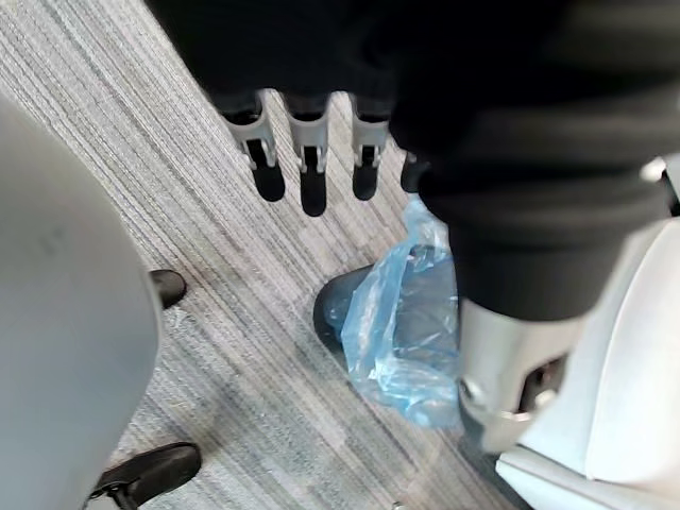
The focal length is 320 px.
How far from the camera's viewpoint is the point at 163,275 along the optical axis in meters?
0.494

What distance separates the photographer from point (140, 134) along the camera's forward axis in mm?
530

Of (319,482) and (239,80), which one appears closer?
(239,80)

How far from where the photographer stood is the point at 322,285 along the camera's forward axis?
25.62 inches

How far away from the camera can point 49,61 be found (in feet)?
1.588

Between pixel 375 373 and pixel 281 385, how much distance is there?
1.014ft

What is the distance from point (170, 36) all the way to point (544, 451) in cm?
74.5

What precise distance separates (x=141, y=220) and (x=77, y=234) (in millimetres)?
378

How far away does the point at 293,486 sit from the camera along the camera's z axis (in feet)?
1.912

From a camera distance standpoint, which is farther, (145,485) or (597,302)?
(145,485)

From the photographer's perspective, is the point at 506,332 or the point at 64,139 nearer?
the point at 506,332

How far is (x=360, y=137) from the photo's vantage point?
141 millimetres

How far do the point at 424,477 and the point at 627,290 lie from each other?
1.862 feet

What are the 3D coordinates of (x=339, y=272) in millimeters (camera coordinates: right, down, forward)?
(-23, 17, 673)

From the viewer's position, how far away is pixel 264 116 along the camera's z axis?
4.95 inches

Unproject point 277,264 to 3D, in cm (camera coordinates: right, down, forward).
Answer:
(-13.9, 0.0, 61.3)

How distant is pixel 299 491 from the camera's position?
1.925 ft
